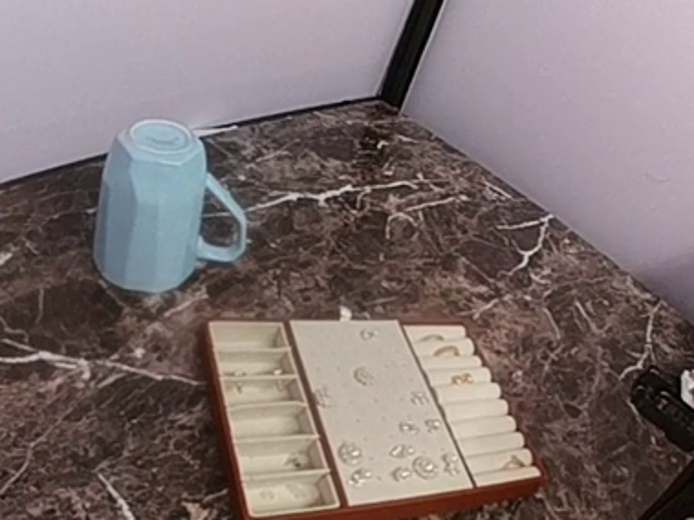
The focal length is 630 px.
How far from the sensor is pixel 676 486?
14.15 inches

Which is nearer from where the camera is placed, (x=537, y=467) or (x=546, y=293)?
(x=537, y=467)

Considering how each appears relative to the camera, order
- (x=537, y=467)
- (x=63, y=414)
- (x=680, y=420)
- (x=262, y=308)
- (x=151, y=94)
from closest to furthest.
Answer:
(x=680, y=420)
(x=63, y=414)
(x=537, y=467)
(x=262, y=308)
(x=151, y=94)

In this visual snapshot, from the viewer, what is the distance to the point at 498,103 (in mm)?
856

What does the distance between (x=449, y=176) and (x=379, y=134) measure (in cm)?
10.7

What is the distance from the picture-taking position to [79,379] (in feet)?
1.236

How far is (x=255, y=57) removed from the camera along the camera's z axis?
694 mm

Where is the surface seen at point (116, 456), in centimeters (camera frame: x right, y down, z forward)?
(-13.7, 11.5, 34.2)

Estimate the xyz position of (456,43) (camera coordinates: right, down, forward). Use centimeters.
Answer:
(15.8, -31.6, 87.0)

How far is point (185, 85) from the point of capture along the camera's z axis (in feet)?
2.100

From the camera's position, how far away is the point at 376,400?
1.347 feet

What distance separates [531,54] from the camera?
800 millimetres

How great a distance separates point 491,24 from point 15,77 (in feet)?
2.032

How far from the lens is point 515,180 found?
0.874m

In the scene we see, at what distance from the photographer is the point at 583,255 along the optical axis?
2.333 feet

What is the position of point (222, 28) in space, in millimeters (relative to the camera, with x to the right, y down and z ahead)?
(-130, -247, 630)

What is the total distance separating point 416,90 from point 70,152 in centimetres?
54.9

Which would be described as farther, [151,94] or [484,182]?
[484,182]

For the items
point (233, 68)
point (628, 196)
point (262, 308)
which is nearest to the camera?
point (262, 308)

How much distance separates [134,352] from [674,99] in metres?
0.668

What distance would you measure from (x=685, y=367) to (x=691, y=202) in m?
0.228

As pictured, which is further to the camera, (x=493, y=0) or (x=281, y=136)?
(x=493, y=0)

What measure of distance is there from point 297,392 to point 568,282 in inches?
14.80
